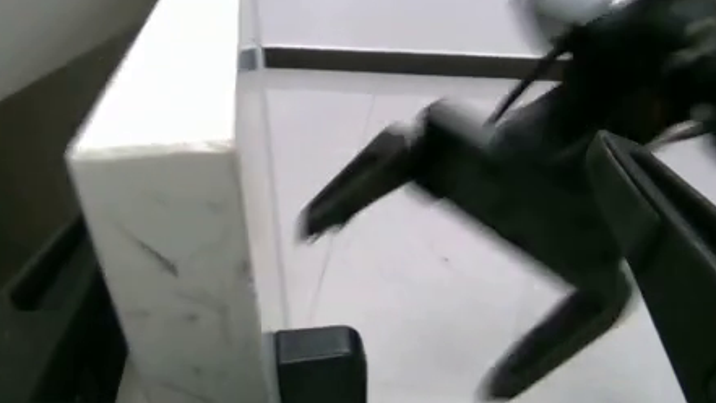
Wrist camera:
Tell me the distance from the viewpoint to pixel (473,41).
177.2 cm.
Tell me the distance from the viewpoint to pixel (492,324).
96.9 cm.
Tell me the distance from the viewpoint to pixel (367,255).
109.9 cm.
Tell me the distance from the viewpoint to pixel (481,49).
179.8 cm.
Tell me the distance from the viewpoint to pixel (418,26).
173.0 cm.
Tell me the distance from the viewpoint to pixel (599,171).
12.3 cm.
Checking: how far is pixel (599,171) from pixel (473,41)?
176.4 cm.
